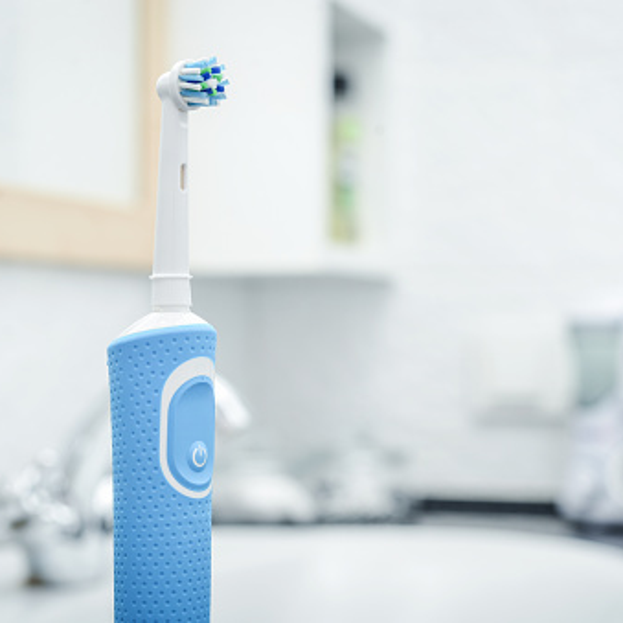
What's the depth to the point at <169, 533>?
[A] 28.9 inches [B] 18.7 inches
B
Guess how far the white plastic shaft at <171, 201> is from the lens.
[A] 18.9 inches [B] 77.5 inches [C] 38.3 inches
A
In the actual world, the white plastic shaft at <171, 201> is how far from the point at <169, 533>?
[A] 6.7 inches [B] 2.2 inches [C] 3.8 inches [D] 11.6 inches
C
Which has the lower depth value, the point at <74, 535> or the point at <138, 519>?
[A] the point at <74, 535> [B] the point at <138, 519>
B
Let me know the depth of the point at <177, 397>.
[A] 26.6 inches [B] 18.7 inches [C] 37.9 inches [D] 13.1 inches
B
